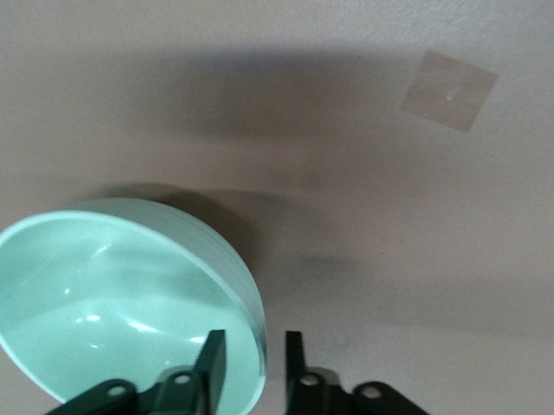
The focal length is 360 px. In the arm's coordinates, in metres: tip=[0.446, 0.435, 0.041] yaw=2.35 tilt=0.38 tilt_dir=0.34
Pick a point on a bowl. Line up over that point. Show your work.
Bowl: pixel (103, 290)
Going straight down, the gripper lands at: (256, 352)
Error right in the image: about -0.095 m
Error up in the image: about 0.002 m
Image right, in the arm's axes = (cos(yaw), sin(yaw)) = (cos(2.35), sin(2.35)) = (-0.703, 0.711)
Image up, in the arm's axes = (-sin(yaw), cos(yaw)) = (-0.711, -0.703)
Move = error right * image right + error up * image up = -0.095 * (-0.703, 0.711) + 0.002 * (-0.711, -0.703) = (0.065, -0.069) m
Goal = tip + move = (0.446, 0.435) + (0.065, -0.069) = (0.511, 0.366) m
Distance to move = sqrt(0.065^2 + (-0.069)^2) = 0.095 m
Already lined up (within 0.02 m)? 0.095 >= 0.02, so no
